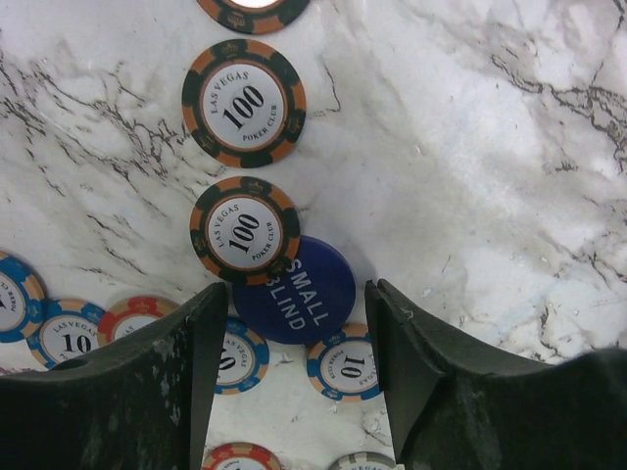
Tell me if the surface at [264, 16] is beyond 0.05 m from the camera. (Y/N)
Y.

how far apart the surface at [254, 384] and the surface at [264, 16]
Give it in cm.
14.3 cm.

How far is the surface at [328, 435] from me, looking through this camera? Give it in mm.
184 mm.

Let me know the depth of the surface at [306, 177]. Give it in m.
0.135 m.

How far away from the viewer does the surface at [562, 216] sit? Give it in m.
0.142 m.

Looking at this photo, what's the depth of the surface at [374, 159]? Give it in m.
0.133 m.

